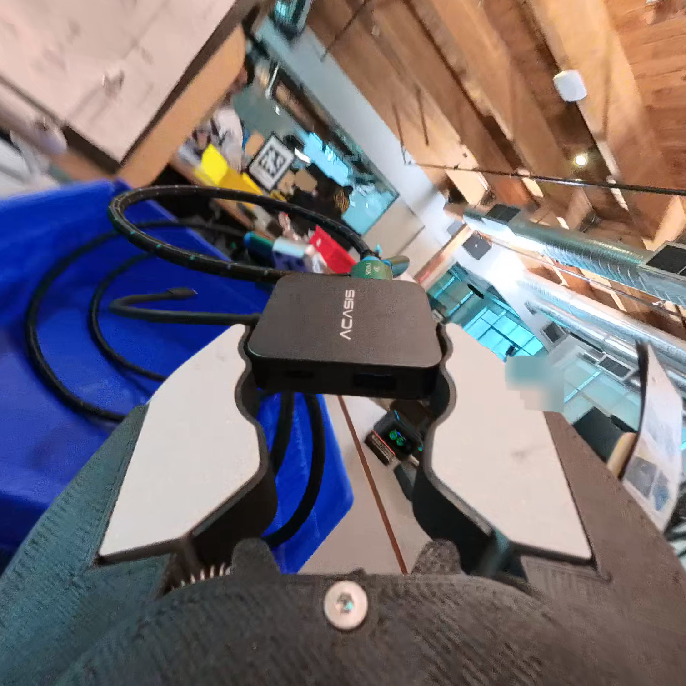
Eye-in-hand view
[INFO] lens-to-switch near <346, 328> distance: 12 cm.
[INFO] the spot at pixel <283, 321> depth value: 12 cm.
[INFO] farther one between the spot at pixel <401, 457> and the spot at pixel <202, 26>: The spot at pixel <401, 457>.
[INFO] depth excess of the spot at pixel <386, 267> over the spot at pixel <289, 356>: 6 cm.
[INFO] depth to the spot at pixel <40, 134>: 30 cm.
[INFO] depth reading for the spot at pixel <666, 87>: 287 cm.
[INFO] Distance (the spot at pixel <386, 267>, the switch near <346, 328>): 6 cm.
